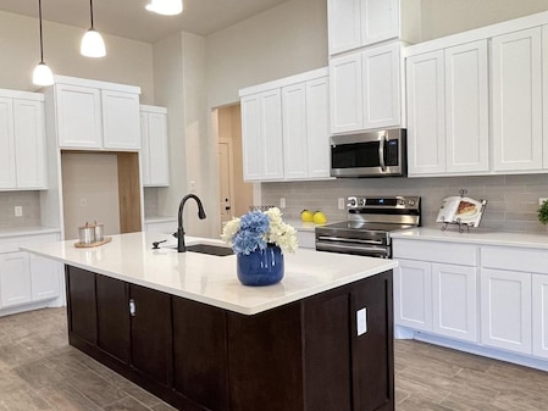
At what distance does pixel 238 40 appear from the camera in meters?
5.61

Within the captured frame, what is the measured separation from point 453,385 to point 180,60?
4.98 m

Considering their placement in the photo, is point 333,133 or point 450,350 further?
point 333,133

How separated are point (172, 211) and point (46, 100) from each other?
6.98ft

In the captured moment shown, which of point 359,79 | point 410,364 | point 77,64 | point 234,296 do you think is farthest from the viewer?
point 77,64

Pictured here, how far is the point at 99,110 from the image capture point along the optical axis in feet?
16.6

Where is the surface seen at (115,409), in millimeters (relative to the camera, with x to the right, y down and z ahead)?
(-969, 1240, 2645)

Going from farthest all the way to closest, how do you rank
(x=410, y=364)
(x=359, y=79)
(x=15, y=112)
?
(x=15, y=112)
(x=359, y=79)
(x=410, y=364)

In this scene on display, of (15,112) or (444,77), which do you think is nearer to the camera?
(444,77)

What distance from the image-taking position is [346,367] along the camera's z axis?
2.18 meters

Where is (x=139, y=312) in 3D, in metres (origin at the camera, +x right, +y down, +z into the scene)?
(-0.88, 0.70, 2.84)

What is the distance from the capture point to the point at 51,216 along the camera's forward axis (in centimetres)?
491

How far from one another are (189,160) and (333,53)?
2.59 meters

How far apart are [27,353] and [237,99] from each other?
3739mm

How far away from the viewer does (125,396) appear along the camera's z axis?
2792mm

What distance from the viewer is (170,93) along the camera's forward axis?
6048mm

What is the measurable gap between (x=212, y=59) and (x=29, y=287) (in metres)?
3.69

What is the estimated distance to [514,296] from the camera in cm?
302

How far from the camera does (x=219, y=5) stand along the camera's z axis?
16.5 feet

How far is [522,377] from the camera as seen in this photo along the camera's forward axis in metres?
3.00

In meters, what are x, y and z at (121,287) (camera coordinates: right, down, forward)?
(-1.06, 0.57, 3.00)

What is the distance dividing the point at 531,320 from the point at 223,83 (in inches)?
175

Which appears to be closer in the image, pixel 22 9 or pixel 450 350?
pixel 450 350
